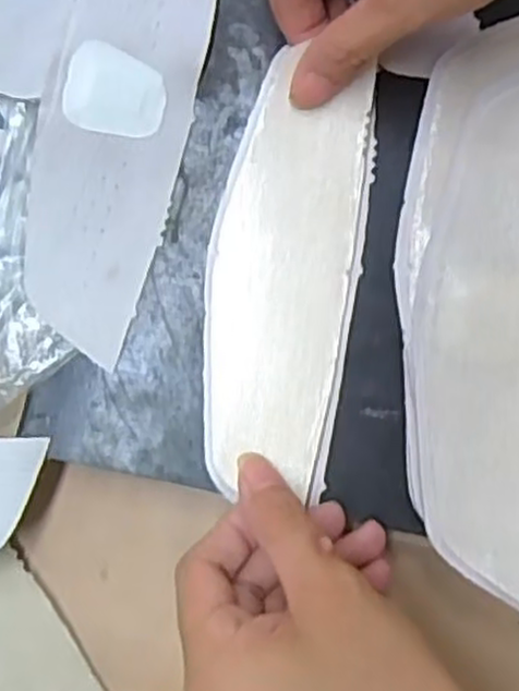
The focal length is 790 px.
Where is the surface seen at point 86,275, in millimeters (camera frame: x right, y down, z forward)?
(-66, -28, 298)

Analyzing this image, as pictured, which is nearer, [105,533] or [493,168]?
[493,168]

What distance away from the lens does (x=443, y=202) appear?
0.951 ft

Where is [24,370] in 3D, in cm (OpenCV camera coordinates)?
(-8.9, 0.8, 29.8)

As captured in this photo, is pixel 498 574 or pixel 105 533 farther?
pixel 105 533

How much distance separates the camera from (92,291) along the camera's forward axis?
29.9 centimetres

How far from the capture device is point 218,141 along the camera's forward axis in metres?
0.307

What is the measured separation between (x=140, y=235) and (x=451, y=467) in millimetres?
144

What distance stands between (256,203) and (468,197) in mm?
79

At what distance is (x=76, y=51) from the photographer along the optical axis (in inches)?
11.27

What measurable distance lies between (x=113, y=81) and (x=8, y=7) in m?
0.065

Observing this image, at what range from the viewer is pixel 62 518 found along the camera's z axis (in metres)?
0.323

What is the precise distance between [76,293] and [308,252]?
90 millimetres

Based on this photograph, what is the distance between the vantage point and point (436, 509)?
286 millimetres

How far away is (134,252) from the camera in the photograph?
0.302 m

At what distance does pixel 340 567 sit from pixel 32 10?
9.51 inches

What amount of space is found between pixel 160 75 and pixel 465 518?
0.657 ft

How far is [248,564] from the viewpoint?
27.8 cm

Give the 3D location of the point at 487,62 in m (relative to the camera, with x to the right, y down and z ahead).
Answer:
(0.088, -0.110, 0.295)

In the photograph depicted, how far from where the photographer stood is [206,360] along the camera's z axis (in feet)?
0.970
